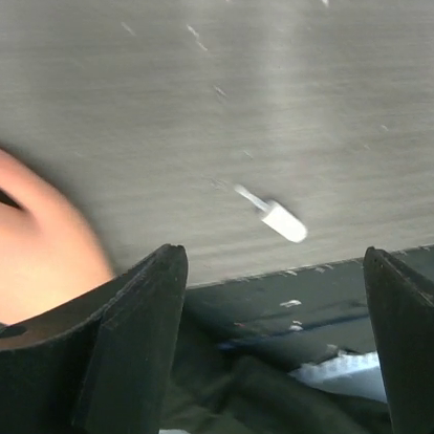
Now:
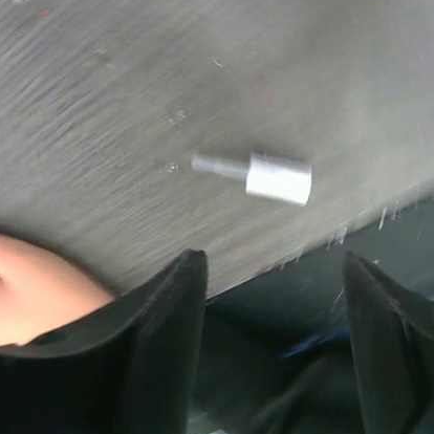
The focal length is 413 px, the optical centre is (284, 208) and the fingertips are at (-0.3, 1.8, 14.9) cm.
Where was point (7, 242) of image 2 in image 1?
[47, 186]
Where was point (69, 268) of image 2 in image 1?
[85, 228]
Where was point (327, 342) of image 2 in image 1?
[246, 345]
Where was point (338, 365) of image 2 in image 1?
[256, 364]
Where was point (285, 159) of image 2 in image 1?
[287, 210]
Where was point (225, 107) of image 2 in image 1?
[275, 163]
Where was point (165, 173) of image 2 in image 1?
[208, 184]
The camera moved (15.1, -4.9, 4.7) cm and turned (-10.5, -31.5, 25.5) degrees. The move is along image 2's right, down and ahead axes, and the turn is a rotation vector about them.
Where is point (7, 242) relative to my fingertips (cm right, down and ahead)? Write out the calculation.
Match in image 1: (47, 186)
Lens distortion: small
Without the rotation = (47, 186) rotated by (10.5, 31.5, -25.5) degrees = (285, 163)
Disparity in x = 285 - 7 = 278 px
Pixels from centre = 285 - 284 = 1 px
Depth = (focal length * move right - pixels from centre * move ahead) / disparity = (413 * 15.1 - 1 * 4.7) / 278 = (6236.3 - 4.7) / 278 = 6231.6 / 278 = 22.4 cm
Right of the camera: about -15.2 cm
Down from the camera: about 1.9 cm
Offset = (right, down, depth) - fingertips = (-15.2, 1.9, 22.4) - (-0.3, 1.8, 14.9) = (-14.9, 0.1, 7.5) cm
If I closed now, would that point be between the fingertips? no
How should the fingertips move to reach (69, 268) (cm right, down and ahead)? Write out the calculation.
Match in image 1: (85, 228)
Lens distortion: small
Without the rotation = (85, 228) rotated by (10.5, 31.5, -25.5) degrees = (328, 182)
Disparity in x = 328 - 69 = 259 px
Pixels from centre = 328 - 284 = 44 px
Depth = (focal length * move right - pixels from centre * move ahead) / disparity = (413 * 15.1 - 44 * 4.7) / 259 = (6236.3 - 206.8) / 259 = 6029.5 / 259 = 23.3 cm
Right of the camera = (x - centre x) * depth / focal length = (69 - 284) * 23.3 / 413 = -12.1 cm
Down from the camera = (y - centre y) * depth / focal length = (268 - 208) * 23.3 / 413 = 3.4 cm
Offset = (right, down, depth) - fingertips = (-12.1, 3.4, 23.3) - (-0.3, 1.8, 14.9) = (-11.8, 1.6, 8.4) cm
If I closed now, would that point be between the fingertips? no
